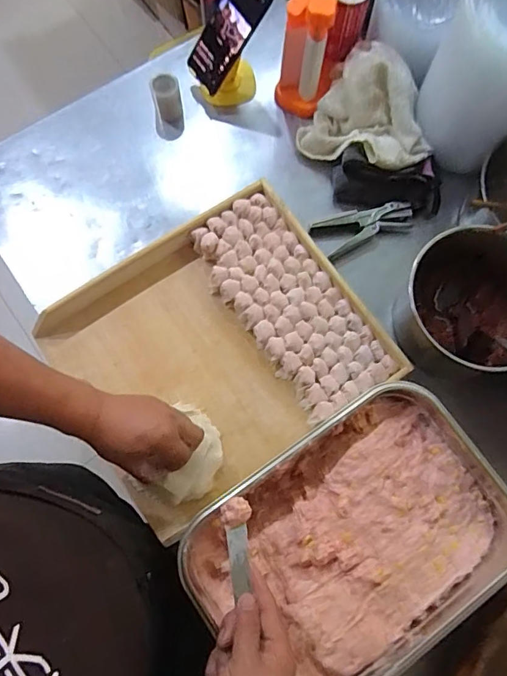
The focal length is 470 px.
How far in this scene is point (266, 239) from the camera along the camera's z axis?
0.681 metres

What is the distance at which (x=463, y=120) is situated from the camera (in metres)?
0.680

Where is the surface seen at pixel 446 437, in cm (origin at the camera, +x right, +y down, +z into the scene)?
(23.4, 12.1, 55.8)

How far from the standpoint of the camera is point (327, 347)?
0.631 metres

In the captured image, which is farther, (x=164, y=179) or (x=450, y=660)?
(x=164, y=179)

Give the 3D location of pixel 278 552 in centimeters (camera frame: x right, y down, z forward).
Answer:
(2.9, 24.9, 52.8)

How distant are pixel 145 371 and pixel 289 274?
23.8 centimetres

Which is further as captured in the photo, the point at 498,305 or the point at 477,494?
the point at 498,305

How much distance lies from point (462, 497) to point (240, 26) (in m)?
0.702

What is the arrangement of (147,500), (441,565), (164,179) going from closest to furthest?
(441,565) < (147,500) < (164,179)

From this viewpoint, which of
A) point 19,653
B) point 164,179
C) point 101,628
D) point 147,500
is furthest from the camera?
point 164,179

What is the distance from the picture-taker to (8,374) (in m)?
0.436

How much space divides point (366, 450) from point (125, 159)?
55.4 cm

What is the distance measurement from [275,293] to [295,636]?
16.38 inches

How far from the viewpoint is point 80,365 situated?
634mm

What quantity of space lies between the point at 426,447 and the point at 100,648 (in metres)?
0.406

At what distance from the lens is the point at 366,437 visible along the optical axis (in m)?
0.555

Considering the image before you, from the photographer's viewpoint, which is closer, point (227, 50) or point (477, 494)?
point (477, 494)

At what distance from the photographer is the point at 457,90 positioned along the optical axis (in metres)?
0.655

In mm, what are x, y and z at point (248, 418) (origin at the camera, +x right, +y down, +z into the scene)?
(-6, 112, 634)

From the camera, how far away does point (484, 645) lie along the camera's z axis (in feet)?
1.643

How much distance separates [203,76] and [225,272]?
0.335 metres

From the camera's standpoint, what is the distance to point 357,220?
2.320ft
